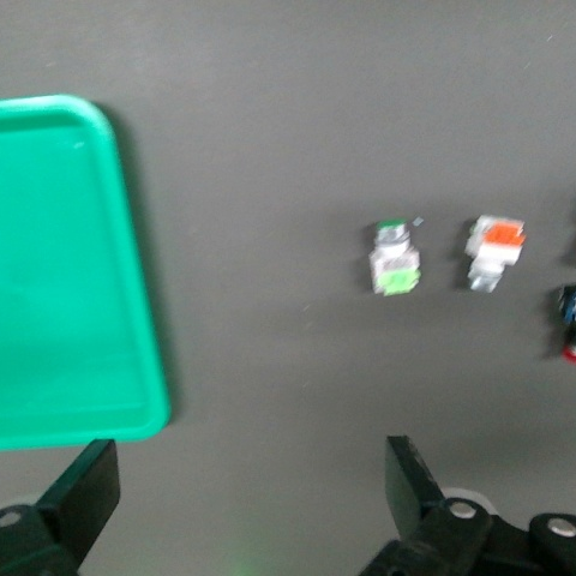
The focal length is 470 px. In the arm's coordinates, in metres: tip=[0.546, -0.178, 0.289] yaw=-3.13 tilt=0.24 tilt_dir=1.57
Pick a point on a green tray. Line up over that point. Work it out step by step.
Green tray: at (28, 347)
Going straight down, the gripper lands at: (272, 260)
Offset right in the picture ≈ -0.251 m
Offset up in the picture ≈ -0.087 m
Picture right, in the arm's axes = (cos(yaw), sin(yaw)) = (cos(-3.13), sin(-3.13)) = (-1.000, -0.012)
Picture up, in the arm's axes = (-sin(yaw), cos(yaw)) = (0.012, -1.000)
Move = offset right × picture right + offset up × picture up = -0.251 × (-1.000, -0.012) + (-0.087) × (0.012, -1.000) = (0.250, 0.090) m
Goal = tip + move = (0.546, -0.178) + (0.250, 0.090) = (0.796, -0.088) m
Distance to move = √(0.250² + 0.090²) = 0.266 m
Lined up to begin with (within 0.02 m)? 0.266 ≥ 0.02, so no
